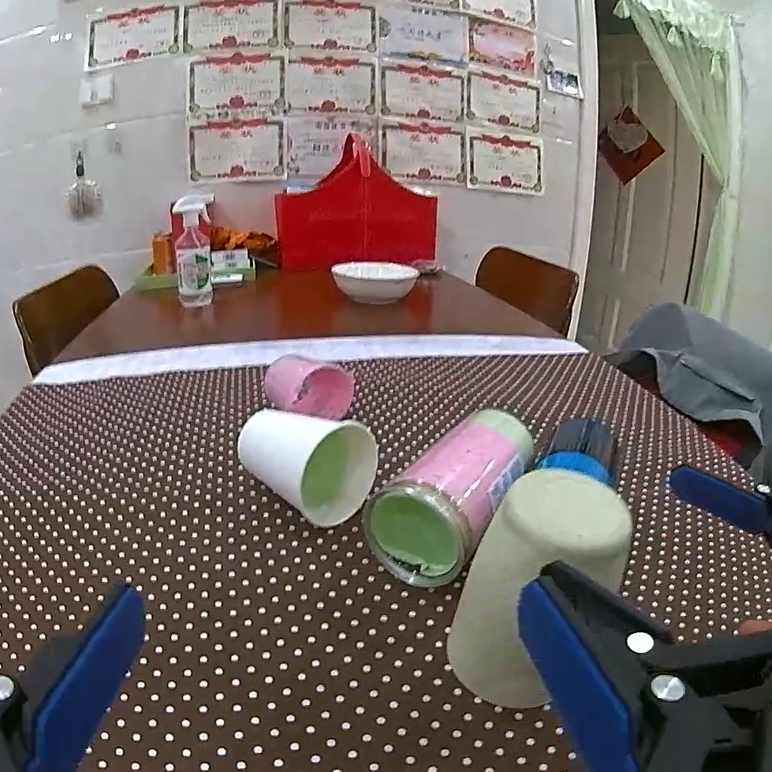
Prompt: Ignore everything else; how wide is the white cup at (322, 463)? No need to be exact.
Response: 6 cm

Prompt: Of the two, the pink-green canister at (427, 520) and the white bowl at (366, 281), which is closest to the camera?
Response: the pink-green canister

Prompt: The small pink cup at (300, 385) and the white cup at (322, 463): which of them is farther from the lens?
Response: the small pink cup

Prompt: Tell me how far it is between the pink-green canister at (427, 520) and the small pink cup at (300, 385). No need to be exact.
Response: 20 cm

